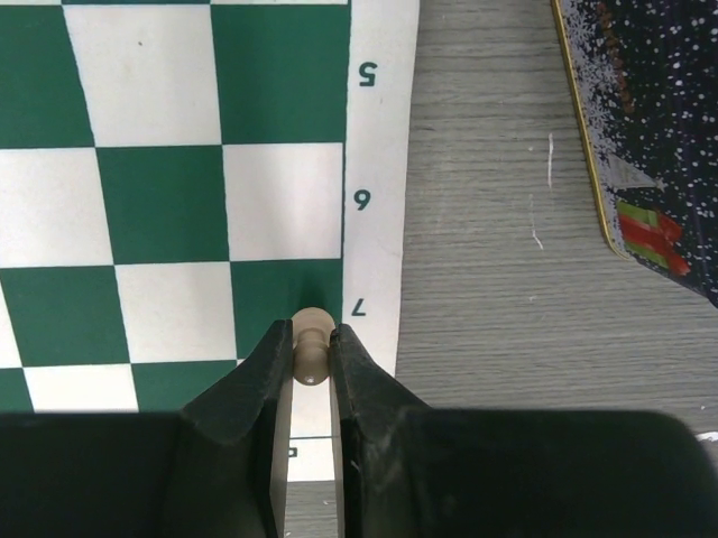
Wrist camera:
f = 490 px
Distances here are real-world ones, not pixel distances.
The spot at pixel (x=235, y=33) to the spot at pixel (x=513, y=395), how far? about 16.0cm
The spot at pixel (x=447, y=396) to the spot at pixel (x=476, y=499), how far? about 16.3cm
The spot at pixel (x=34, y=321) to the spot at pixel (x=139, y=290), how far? about 3.7cm
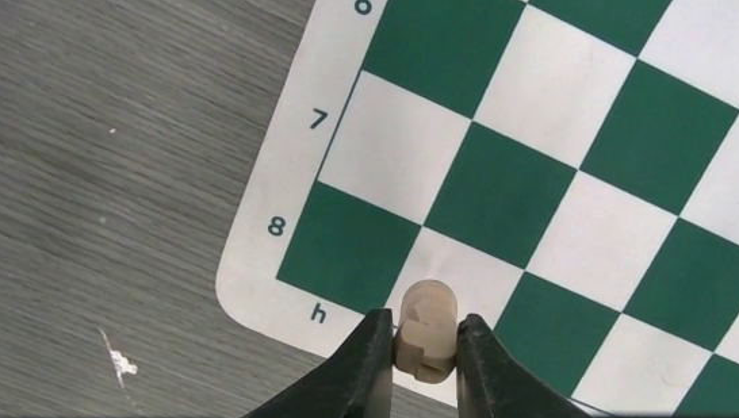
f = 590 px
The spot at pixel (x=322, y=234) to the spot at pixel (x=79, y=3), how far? about 9.9cm
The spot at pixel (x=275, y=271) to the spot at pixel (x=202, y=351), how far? about 4.2cm
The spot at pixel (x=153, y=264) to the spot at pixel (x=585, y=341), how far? about 14.9cm
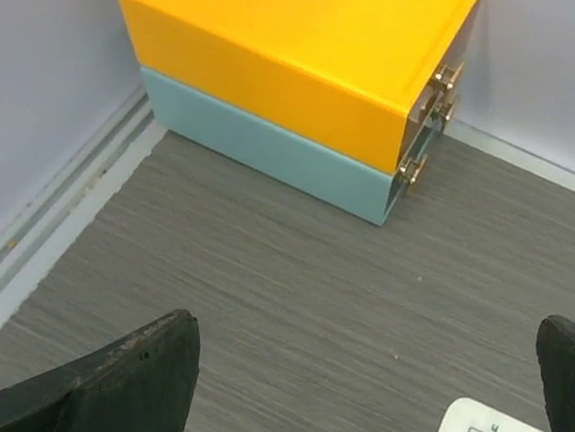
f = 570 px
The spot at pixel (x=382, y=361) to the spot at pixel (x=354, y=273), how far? about 7.9cm
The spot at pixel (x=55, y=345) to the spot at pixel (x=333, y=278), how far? about 21.9cm
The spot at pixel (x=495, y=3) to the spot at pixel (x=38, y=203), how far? about 44.5cm
